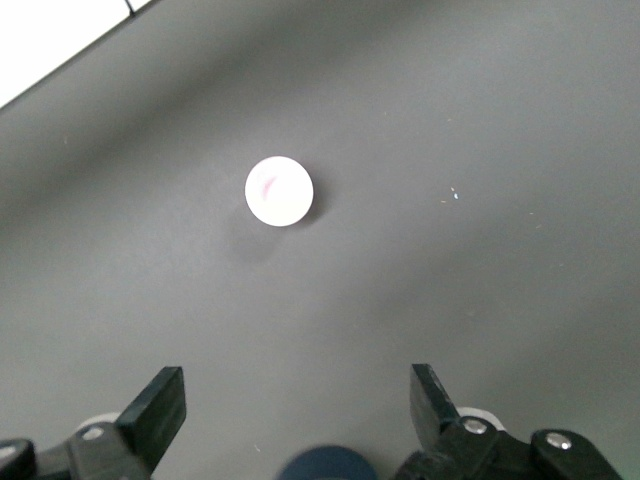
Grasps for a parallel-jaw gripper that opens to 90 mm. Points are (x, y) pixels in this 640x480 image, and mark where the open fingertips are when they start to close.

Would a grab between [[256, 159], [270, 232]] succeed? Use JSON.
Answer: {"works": true}

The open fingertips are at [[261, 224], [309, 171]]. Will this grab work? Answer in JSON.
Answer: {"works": true}

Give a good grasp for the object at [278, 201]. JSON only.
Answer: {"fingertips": [[251, 215], [310, 172]]}

